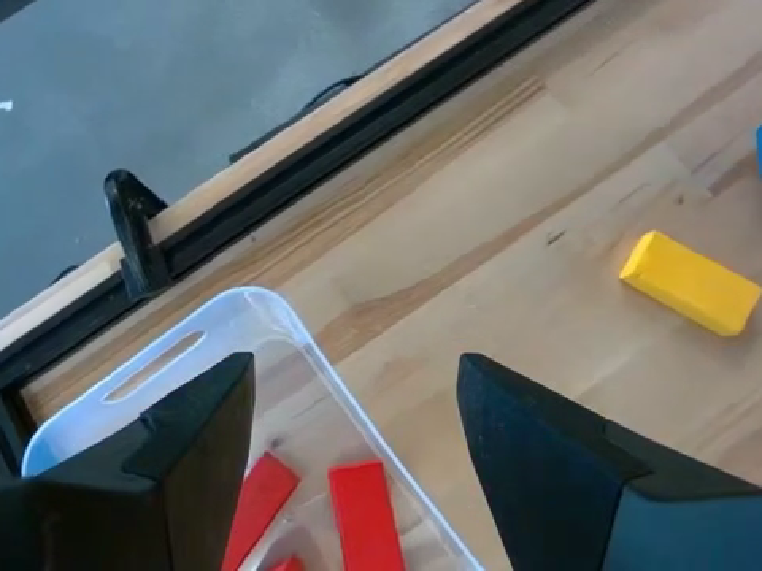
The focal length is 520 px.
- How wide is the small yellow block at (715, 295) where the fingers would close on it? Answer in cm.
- Best guess: 3.1 cm.
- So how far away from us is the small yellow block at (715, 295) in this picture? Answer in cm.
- Somewhere near 26.8 cm.
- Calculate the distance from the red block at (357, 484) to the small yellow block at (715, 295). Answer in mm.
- Roughly 212 mm in a straight line.
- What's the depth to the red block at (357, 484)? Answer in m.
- That's 0.264 m.
